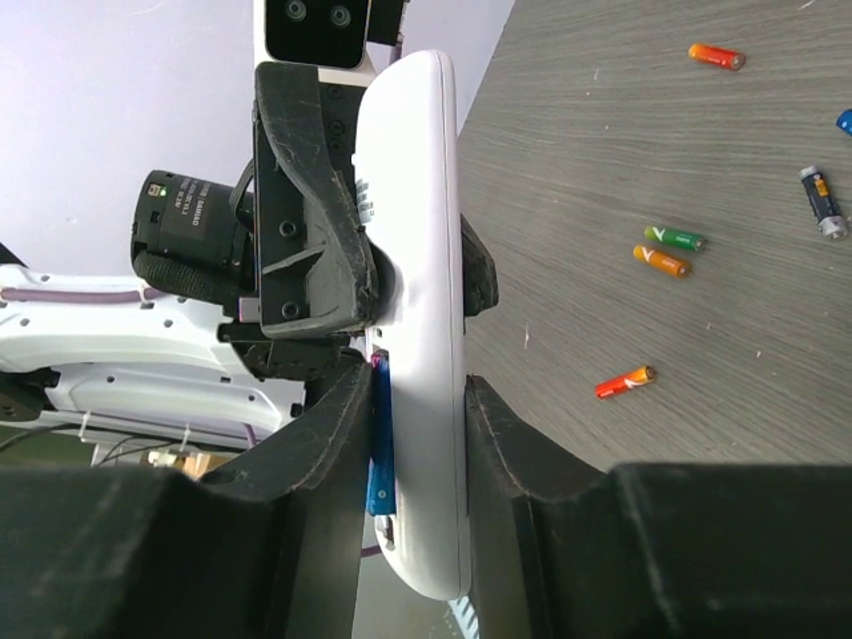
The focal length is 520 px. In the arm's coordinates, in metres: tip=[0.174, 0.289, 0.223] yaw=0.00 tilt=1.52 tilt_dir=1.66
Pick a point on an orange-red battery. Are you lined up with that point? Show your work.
Orange-red battery: at (643, 376)
Going straight down, the gripper lands at: (810, 489)
Gap right in the picture ~ -0.062 m
Gap up in the picture ~ 0.084 m
Picture right, in the arm's axes = (cos(yaw), sin(yaw)) = (cos(0.00), sin(0.00)) = (1.000, 0.000)
Picture up, in the arm's axes = (-sin(yaw), cos(yaw)) = (0.000, 1.000)
Move = gap right * picture right + gap up * picture up = -0.062 * (1.000, 0.000) + 0.084 * (0.000, 1.000) = (-0.062, 0.084) m
Target = tip + move = (0.174, 0.289) + (-0.062, 0.084) = (0.112, 0.373) m
Distance to move = sqrt((-0.062)**2 + 0.084**2) = 0.104 m
Lined up (within 0.02 m)? 0.104 >= 0.02, so no
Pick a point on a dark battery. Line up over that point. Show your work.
Dark battery: at (827, 212)
Going straight down, the gripper lands at: (810, 489)
Gap right in the picture ~ 0.061 m
Gap up in the picture ~ 0.118 m
Picture right, in the arm's axes = (cos(yaw), sin(yaw)) = (cos(0.00), sin(0.00)) = (1.000, 0.000)
Picture up, in the arm's axes = (-sin(yaw), cos(yaw)) = (0.000, 1.000)
Move = gap right * picture right + gap up * picture up = 0.061 * (1.000, 0.000) + 0.118 * (0.000, 1.000) = (0.061, 0.118) m
Target = tip + move = (0.174, 0.289) + (0.061, 0.118) = (0.235, 0.407) m
Distance to move = sqrt(0.061**2 + 0.118**2) = 0.133 m
Lined up before moving (within 0.02 m)? 0.133 >= 0.02, so no
